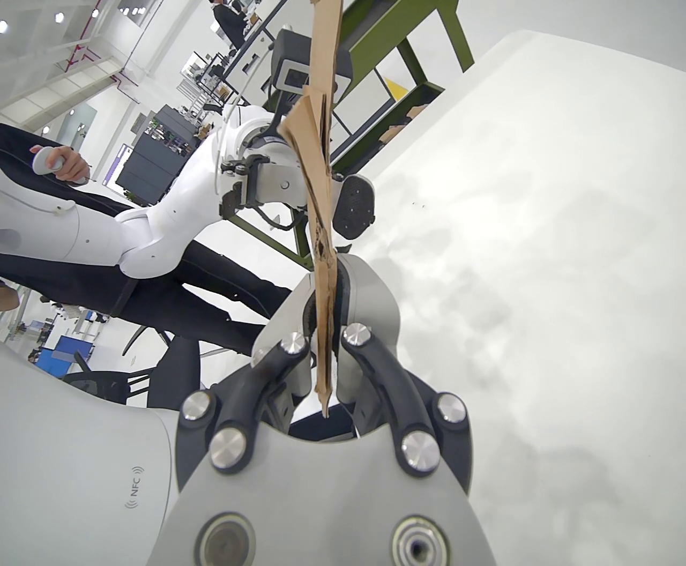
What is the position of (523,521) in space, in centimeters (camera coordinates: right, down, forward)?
(18.3, 23.1, 21.1)

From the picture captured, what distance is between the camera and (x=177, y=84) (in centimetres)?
494.8

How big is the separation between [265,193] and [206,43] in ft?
21.020

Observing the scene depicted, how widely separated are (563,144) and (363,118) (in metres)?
1.471

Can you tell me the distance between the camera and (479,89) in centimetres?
45.0

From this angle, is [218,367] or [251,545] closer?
[251,545]

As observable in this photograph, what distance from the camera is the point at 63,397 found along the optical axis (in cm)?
25.0

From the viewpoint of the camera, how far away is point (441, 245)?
0.387m

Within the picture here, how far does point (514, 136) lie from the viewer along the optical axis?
14.42 inches

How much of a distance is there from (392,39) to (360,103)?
119.2 centimetres

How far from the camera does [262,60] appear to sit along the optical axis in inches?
50.51

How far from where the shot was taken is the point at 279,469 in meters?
0.056

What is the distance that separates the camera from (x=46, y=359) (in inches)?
140.09

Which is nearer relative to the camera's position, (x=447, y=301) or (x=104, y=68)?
(x=447, y=301)

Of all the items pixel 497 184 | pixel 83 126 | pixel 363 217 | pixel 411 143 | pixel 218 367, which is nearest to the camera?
pixel 363 217

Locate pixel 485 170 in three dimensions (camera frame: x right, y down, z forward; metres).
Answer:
(0.244, -0.159, 0.382)

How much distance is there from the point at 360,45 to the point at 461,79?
0.214 metres

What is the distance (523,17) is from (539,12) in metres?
0.091

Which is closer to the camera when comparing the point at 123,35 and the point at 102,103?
the point at 123,35

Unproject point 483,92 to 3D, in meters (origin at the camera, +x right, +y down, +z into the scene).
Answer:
(0.285, -0.330, 0.441)

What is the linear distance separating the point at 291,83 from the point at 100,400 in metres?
0.406

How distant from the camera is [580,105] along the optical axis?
0.310m

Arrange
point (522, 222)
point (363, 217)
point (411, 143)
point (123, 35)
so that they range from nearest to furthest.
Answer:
point (363, 217) → point (522, 222) → point (411, 143) → point (123, 35)
